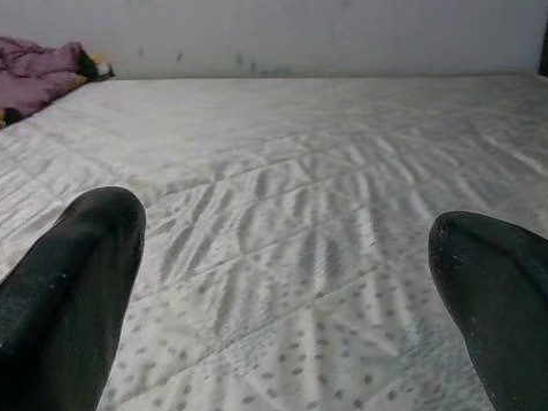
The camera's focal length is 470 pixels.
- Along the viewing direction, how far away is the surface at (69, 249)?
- I'd estimate 2.8 inches.
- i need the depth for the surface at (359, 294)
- I'd estimate 17.0 inches.
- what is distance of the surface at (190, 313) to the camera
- Maybe 16.1 inches.
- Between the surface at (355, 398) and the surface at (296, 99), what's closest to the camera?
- The surface at (355, 398) is the nearer one.
